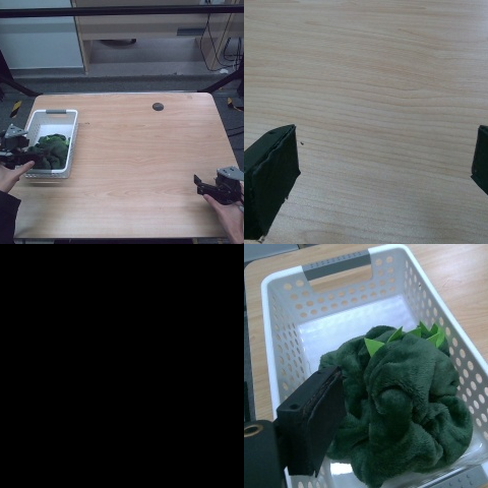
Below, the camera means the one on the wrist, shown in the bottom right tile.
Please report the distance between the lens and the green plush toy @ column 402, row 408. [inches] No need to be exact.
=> about 6 inches
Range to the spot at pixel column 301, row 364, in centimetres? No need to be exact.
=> about 27 centimetres
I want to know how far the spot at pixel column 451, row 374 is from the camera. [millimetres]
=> about 202 millimetres
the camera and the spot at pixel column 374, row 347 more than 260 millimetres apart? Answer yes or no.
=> no
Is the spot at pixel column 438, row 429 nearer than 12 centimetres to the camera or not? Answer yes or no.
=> no
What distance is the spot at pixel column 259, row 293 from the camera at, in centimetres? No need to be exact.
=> about 37 centimetres
